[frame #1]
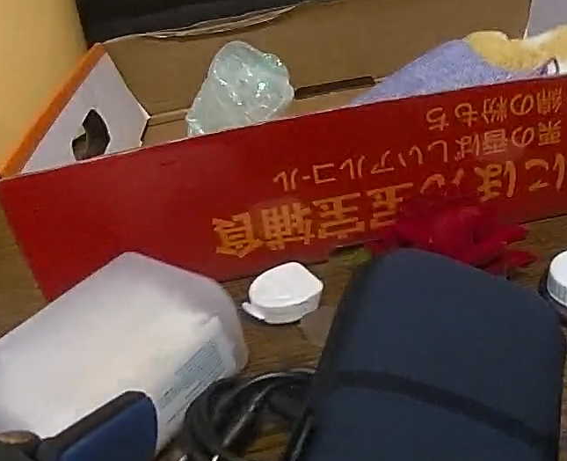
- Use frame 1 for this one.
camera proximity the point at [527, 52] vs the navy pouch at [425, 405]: The navy pouch at [425, 405].
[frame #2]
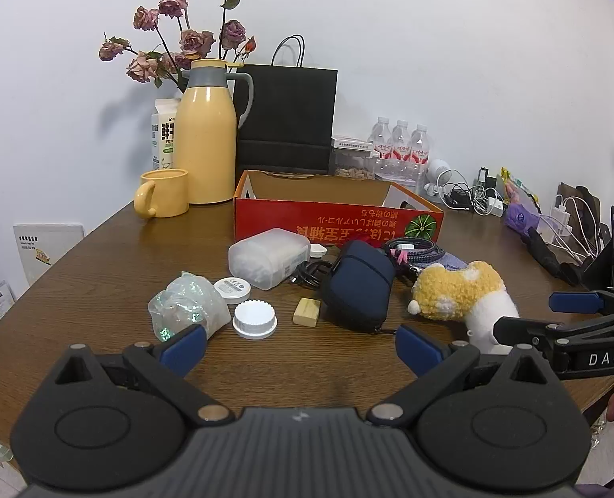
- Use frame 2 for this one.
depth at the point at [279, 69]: 0.642 metres.
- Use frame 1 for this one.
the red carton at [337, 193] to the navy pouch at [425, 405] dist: 0.128 metres.
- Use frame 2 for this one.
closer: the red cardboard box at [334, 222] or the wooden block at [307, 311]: The wooden block.
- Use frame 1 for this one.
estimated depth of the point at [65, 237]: 0.272 metres.
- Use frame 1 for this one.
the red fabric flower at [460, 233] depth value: 0.234 metres.
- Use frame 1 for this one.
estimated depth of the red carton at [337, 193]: 0.269 metres.
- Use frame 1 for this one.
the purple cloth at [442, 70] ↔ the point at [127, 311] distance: 0.211 metres.
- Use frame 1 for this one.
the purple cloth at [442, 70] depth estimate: 0.333 metres.
